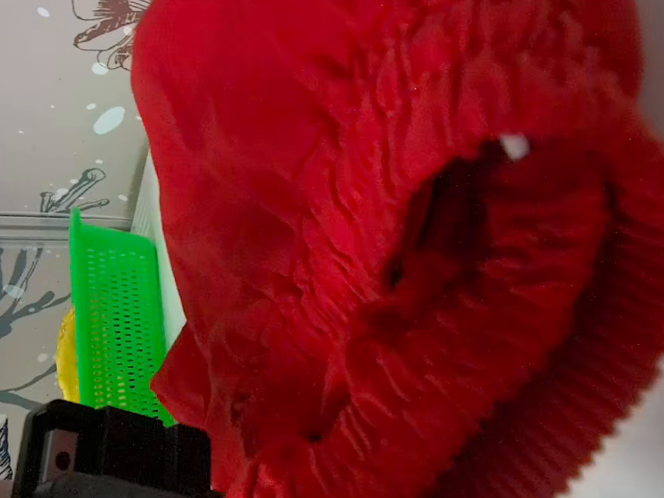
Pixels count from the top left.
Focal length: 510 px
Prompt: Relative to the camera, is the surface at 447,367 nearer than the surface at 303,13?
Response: Yes

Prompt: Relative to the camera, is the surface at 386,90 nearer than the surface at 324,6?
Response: Yes

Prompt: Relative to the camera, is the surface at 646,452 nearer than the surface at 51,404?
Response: Yes

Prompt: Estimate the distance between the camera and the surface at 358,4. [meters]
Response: 0.116 meters or so.

